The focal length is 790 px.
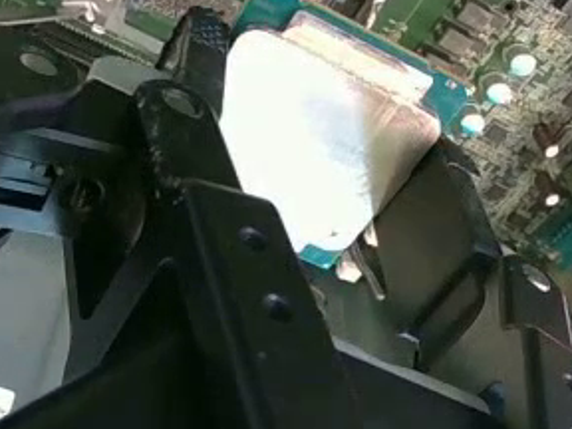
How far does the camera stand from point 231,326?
0.074 metres

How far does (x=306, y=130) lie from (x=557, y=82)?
0.500 feet

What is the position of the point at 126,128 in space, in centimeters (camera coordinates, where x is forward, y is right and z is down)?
(10.8, -2.2, -1.2)

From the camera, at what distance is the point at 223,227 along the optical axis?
8.5 centimetres

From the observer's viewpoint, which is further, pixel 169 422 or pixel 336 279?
pixel 336 279

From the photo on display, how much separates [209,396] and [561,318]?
6.4 centimetres

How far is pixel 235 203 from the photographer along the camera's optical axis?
9.0 cm

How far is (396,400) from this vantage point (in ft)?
0.289

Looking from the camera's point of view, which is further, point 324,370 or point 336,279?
point 336,279

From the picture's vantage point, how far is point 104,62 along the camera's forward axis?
0.393 ft

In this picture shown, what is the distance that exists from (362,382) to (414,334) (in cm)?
4.6

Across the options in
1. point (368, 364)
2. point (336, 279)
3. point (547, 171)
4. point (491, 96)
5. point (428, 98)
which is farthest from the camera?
point (336, 279)

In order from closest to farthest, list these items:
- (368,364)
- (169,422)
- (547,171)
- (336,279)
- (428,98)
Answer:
(169,422)
(368,364)
(428,98)
(547,171)
(336,279)

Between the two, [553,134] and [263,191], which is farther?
[553,134]

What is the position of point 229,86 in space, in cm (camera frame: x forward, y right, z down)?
(13.6, -1.0, -2.2)

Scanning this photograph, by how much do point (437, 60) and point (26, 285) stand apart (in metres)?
0.146

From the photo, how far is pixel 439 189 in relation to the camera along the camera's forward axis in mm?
141

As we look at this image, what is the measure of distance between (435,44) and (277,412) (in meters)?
0.203

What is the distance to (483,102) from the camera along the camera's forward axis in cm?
26.9

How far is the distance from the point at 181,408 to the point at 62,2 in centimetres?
20.1

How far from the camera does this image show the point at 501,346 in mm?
106

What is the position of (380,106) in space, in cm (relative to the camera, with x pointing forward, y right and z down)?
(14.0, 1.7, -1.9)

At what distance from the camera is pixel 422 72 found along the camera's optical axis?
139mm
